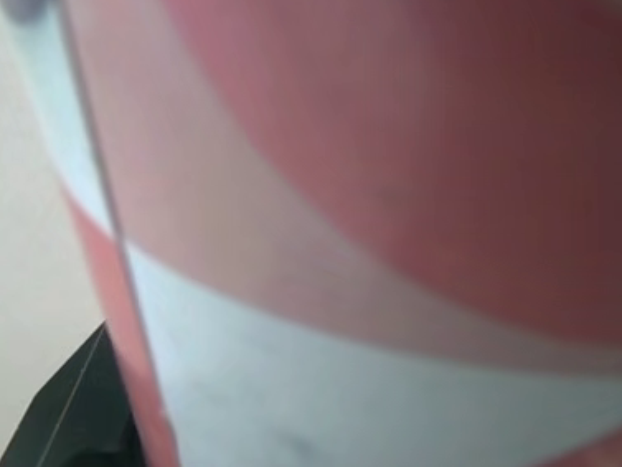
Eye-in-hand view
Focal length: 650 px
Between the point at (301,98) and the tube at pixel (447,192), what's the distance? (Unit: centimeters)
1.4
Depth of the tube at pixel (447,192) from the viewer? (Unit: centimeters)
5.1
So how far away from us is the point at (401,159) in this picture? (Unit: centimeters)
5.1
